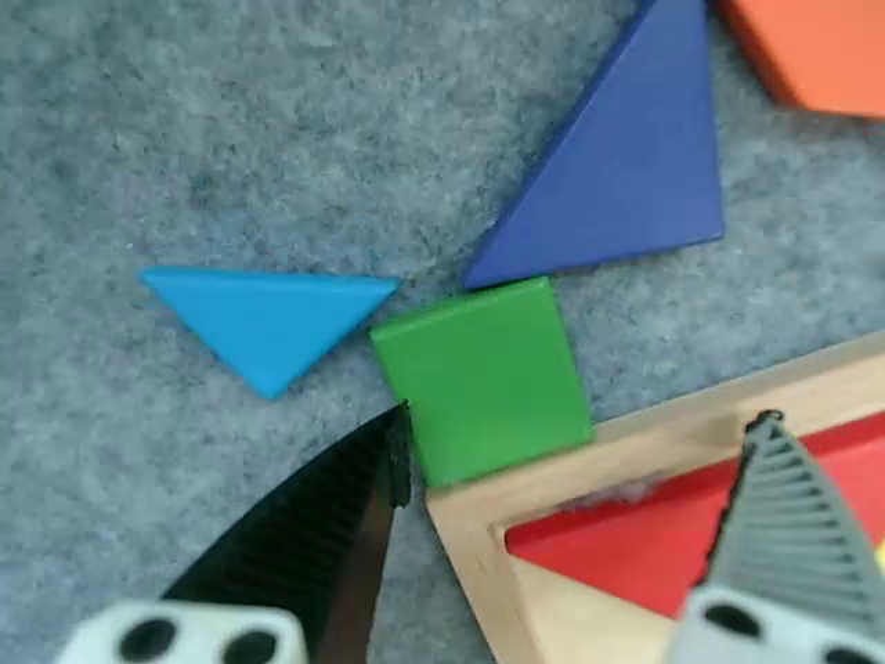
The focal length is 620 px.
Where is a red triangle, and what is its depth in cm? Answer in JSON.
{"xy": [636, 547], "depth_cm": 13.1}
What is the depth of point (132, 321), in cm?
12.9
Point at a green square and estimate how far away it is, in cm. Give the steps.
Pixel: (477, 381)
Opposite edges: (457, 297), (511, 466)
Size in the image = √((511 - 457)² + (466 - 297)²) = 177 px
True size ≈ 3.6 cm
Distance from the camera = focal length × true size / size in the image = 620 × 3.6 / 177 = 12.6 cm
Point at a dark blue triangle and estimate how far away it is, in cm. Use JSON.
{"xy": [622, 166], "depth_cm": 11.0}
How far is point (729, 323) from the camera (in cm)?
12.7
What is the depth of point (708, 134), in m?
0.11
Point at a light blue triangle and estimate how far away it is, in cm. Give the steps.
Pixel: (271, 320)
Opposite edges: (263, 396), (270, 271)
Size in the image = √((270 - 263)² + (396 - 271)²) = 125 px
True size ≈ 2.4 cm
Distance from the camera = focal length × true size / size in the image = 620 × 2.4 / 125 = 11.9 cm
